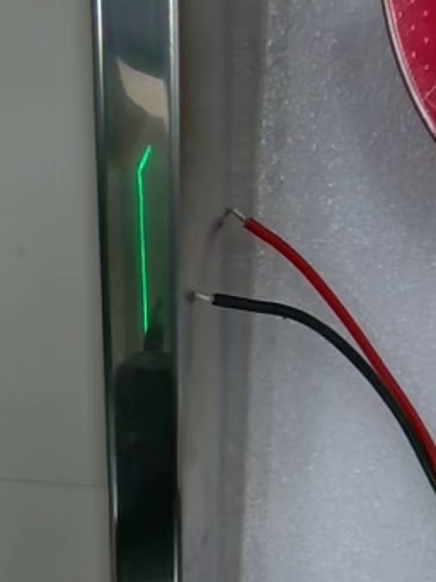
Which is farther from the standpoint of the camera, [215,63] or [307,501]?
[307,501]

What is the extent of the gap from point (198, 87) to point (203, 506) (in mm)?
67

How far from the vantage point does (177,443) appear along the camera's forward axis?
0.100 metres

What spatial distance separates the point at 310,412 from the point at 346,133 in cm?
4.9

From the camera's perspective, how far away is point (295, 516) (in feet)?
0.420

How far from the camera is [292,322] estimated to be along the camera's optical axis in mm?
122

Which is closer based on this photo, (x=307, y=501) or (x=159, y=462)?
(x=159, y=462)

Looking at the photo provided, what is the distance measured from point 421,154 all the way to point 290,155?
21 millimetres

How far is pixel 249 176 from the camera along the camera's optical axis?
117mm

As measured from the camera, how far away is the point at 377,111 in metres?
0.116

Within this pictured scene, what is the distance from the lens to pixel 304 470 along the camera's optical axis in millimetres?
126

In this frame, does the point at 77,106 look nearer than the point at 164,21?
No

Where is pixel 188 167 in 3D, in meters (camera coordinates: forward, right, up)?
(0.096, -0.004, 0.017)

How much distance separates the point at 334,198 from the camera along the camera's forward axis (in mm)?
118

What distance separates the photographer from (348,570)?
12.9 centimetres

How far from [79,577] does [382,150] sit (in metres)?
0.107

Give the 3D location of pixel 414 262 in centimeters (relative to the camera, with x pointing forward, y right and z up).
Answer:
(11.9, 3.4, 0.4)

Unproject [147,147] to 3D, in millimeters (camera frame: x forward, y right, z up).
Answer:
(94, -10, 19)

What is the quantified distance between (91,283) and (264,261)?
0.111 feet

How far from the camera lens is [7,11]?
0.398 feet

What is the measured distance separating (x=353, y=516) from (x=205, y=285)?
0.056 meters
